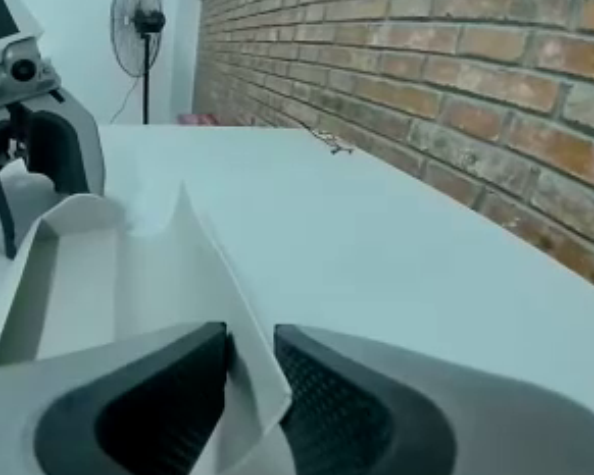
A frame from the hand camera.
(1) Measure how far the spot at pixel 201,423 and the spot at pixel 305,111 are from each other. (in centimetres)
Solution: ~88.6 cm
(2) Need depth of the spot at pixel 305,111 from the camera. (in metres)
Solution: 0.867 m or so.
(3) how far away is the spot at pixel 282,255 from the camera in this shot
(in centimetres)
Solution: Depth: 23.5 cm.
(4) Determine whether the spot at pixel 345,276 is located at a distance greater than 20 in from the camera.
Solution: no
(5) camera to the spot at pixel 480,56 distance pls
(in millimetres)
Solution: It's about 394 mm away.
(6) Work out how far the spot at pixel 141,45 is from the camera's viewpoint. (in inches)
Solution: Roughly 70.8 in.
